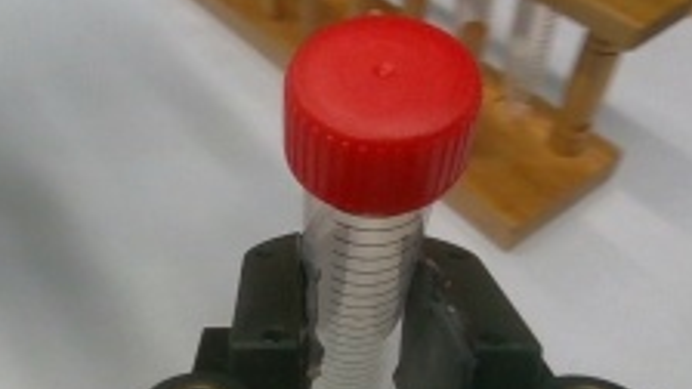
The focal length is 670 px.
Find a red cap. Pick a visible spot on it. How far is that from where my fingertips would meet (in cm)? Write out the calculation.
Where the fingertips would meet: pixel (342, 297), depth ≈ 11.2 cm
Red cap: pixel (384, 75), depth ≈ 5.6 cm
Forward = object depth - fingertip depth = 5.6 - 11.2 = -5.6 cm
Right of the fingertips ≈ -0.1 cm
Down from the fingertips ≈ -2.2 cm
Straight-line distance = sqrt(forward^2 + right^2 + down^2) = sqrt((-5.6)^2 + (-0.1)^2 + (-2.2)^2) = 6.0 cm
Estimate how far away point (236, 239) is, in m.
0.27
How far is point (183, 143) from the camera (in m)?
0.30
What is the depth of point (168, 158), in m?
0.29
